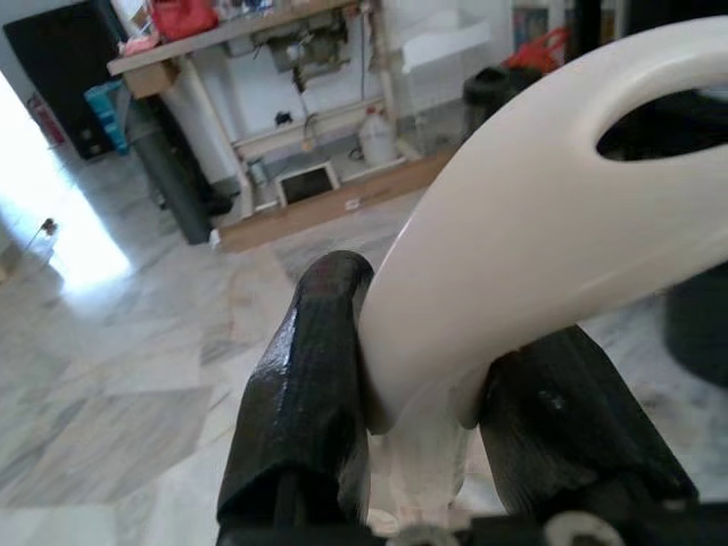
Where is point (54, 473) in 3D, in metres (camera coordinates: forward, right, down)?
(1.072, -0.722, 0.480)

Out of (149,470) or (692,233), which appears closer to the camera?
(692,233)

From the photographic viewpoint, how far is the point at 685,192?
70 millimetres

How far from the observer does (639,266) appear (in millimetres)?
79

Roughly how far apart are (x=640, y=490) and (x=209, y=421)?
1.134 m

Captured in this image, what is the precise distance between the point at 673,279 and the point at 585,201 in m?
0.021

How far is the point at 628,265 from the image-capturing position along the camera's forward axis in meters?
0.079

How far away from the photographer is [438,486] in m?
0.096

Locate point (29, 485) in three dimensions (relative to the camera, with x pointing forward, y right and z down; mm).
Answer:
(1064, -773, 501)

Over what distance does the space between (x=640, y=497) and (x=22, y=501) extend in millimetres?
1345

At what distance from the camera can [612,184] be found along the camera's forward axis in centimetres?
7.8

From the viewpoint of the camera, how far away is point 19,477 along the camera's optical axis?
3.580ft

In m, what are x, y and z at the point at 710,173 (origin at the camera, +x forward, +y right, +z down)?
(0.069, 0.052, -0.014)

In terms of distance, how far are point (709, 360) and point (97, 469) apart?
1.296 m

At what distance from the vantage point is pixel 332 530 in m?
0.085

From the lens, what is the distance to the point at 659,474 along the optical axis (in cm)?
7.5

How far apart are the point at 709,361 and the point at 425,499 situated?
3.213ft

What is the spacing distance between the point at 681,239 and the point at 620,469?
0.039 meters

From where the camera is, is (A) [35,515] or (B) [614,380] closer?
(B) [614,380]

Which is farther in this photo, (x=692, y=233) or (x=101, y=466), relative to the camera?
(x=101, y=466)

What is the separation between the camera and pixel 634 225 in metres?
0.076
